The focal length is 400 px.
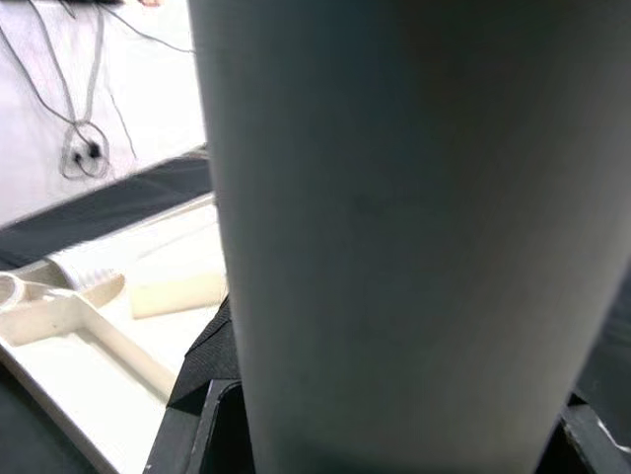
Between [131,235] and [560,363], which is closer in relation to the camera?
[560,363]

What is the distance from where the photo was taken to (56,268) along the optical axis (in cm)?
29.4

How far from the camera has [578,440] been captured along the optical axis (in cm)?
6.2

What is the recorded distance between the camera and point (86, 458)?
223 mm

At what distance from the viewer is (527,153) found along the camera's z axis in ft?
0.131

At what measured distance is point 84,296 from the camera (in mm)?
288

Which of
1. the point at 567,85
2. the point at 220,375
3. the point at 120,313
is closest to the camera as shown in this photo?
the point at 567,85

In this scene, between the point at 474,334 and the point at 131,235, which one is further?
the point at 131,235

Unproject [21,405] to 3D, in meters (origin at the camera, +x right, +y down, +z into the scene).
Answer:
(-0.182, 0.106, 0.244)

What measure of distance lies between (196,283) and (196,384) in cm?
26.4

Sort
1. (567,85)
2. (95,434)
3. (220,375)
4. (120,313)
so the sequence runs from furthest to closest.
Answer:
(120,313) → (95,434) → (220,375) → (567,85)

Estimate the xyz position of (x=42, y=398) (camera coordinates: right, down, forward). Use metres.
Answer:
(-0.166, 0.101, 0.240)

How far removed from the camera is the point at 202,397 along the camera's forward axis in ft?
0.217

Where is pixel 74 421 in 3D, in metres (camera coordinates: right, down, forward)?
(-0.137, 0.107, 0.224)

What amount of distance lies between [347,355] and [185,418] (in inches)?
1.21

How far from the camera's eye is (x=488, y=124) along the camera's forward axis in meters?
0.039

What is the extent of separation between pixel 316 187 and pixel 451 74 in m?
0.017

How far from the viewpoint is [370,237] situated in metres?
0.045

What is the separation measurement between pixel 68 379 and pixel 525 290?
283 mm

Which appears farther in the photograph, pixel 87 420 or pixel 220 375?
pixel 87 420

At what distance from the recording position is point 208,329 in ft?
0.275

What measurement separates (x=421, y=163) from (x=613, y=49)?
0.020m
